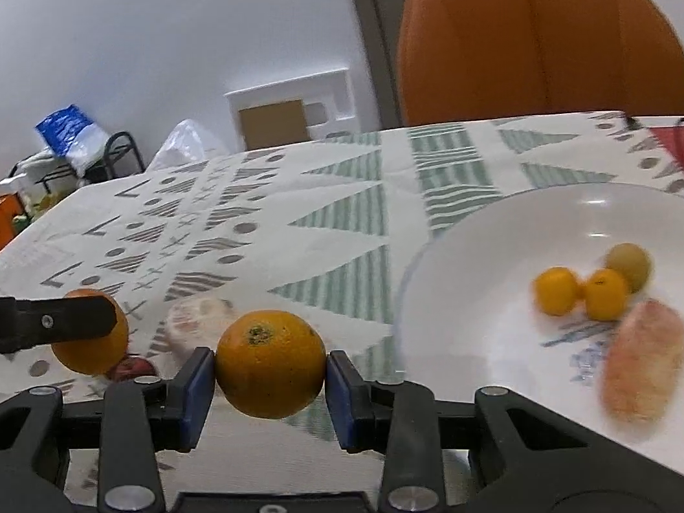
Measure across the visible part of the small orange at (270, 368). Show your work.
Actual size ~ 3.0 cm
Edge pixels: (270, 310), (270, 418)
Size in the image = 418 - 310 = 108 px
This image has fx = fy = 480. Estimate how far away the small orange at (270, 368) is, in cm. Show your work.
Distance from the camera = focal length * actual size / size in the image = 480 * 3.0 / 108 = 13.3 cm
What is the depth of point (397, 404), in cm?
8.8
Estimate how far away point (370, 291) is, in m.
0.273
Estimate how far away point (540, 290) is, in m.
0.210
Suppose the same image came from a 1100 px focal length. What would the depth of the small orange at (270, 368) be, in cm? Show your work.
Distance from the camera = focal length * actual size / size in the image = 1100 * 3.0 / 108 = 30.6 cm
